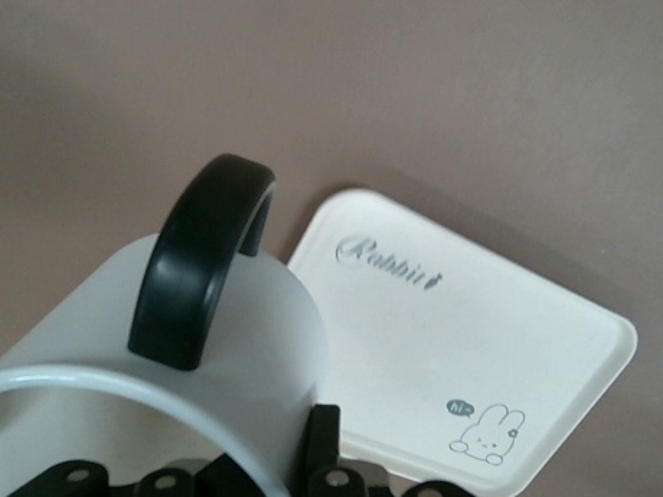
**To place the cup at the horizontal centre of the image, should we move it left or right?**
right

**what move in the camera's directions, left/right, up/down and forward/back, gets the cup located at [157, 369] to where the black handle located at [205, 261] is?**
right by 0.010 m, then up by 0.022 m, then back by 0.002 m

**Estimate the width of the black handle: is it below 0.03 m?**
yes

